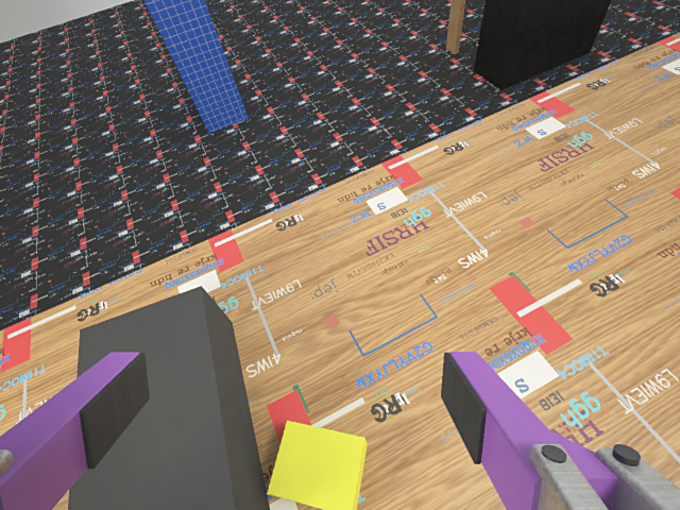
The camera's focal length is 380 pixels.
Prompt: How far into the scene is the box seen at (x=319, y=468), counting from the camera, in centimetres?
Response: 35.6 cm

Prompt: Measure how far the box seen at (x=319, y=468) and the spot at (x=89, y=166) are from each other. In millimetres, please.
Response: 2427 mm

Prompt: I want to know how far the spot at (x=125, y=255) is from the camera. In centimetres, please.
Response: 175.6 cm

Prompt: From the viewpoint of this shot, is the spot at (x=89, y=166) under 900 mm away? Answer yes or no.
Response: no

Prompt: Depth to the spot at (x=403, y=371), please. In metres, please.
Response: 0.438 m

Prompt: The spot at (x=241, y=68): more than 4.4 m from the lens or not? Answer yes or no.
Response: no

